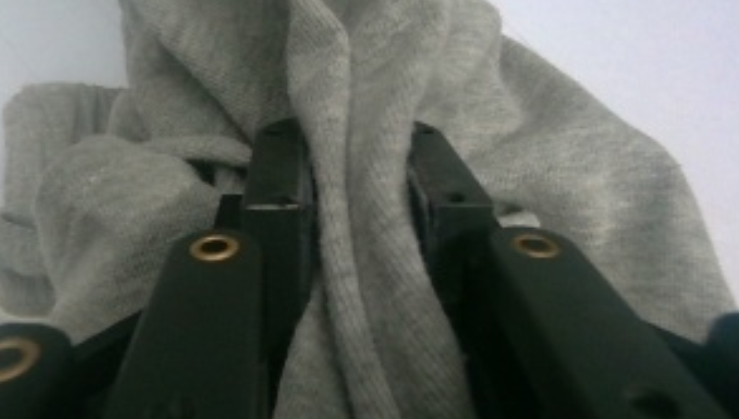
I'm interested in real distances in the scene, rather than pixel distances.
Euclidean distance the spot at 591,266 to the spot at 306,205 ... 0.040 m
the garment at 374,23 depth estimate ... 0.095 m
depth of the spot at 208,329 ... 0.061 m
